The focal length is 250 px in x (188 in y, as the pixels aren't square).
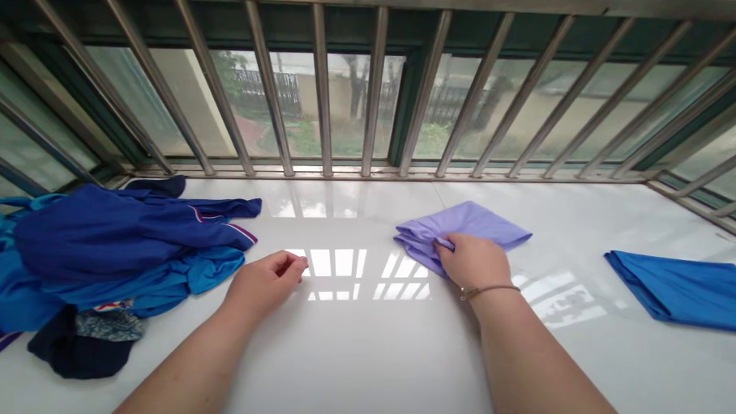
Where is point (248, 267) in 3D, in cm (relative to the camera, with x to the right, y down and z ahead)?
(-16.6, 11.1, 33.4)

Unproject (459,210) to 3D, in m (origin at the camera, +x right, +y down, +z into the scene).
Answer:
(0.194, 0.011, 0.547)

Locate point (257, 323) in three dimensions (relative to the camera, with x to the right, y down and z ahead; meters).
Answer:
(-0.137, 0.192, 0.292)

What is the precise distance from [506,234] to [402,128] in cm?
39.8

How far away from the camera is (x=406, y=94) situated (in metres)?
0.584

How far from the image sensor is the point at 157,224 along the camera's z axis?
34.3 cm

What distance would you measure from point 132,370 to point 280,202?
53.4 centimetres

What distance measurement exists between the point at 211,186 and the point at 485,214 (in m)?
0.659

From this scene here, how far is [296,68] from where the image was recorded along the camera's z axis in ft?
19.720

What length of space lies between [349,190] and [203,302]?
489 mm

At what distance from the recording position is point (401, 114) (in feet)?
2.049

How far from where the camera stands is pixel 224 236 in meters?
0.407

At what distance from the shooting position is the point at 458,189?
2.302 feet

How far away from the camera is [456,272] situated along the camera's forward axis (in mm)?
375

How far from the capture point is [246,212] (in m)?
0.512

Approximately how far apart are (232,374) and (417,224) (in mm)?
398

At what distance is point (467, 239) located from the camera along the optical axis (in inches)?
16.01

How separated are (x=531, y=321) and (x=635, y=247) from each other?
84.9cm
